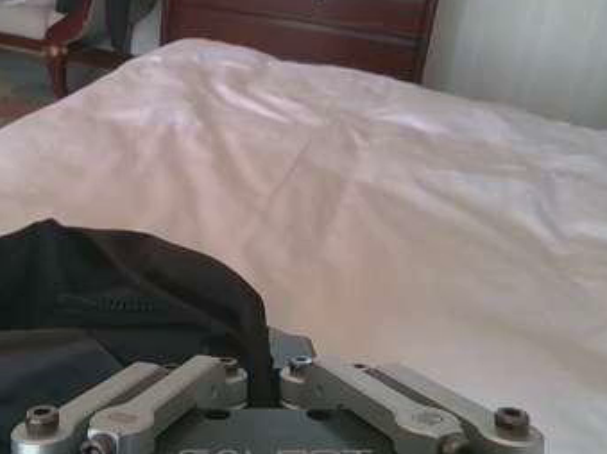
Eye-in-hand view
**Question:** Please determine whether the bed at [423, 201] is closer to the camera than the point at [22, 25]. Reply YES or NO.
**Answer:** YES

